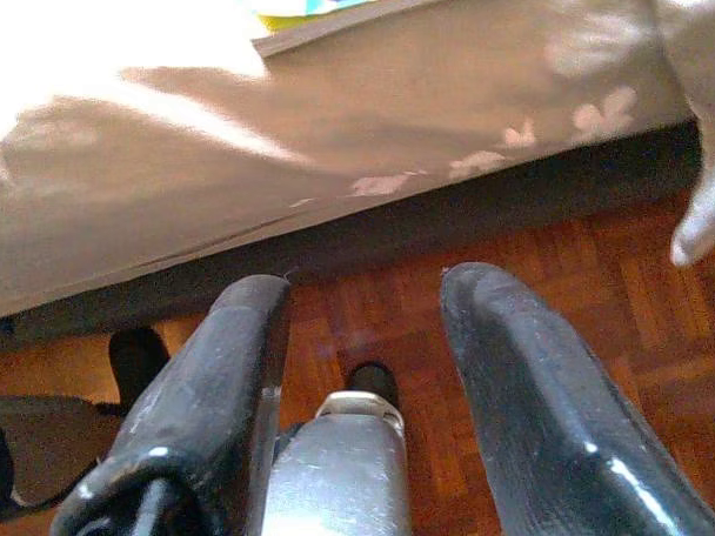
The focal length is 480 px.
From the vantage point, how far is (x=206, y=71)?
233mm

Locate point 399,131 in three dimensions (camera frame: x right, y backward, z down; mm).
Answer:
(23, -269, -78)

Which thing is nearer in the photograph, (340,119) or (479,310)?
(479,310)

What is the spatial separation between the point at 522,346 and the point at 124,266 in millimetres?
319

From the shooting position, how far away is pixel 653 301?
0.67 metres

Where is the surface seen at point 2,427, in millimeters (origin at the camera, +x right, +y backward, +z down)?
(-238, -313, 107)

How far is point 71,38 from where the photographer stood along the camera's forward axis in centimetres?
22.7

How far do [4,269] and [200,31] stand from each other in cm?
20.6

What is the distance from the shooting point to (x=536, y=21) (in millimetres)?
239

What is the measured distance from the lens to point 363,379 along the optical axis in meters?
0.64

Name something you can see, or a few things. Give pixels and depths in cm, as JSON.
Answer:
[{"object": "wooden floor", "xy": [637, 297], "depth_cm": 67.0}]

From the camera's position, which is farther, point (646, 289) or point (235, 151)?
point (646, 289)

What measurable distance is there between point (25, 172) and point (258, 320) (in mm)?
247

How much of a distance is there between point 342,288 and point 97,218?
43.1 centimetres

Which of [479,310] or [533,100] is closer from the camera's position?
[479,310]

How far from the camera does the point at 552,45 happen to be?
0.25 meters

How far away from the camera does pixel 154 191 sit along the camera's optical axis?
27.2 cm

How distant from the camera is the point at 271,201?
301mm
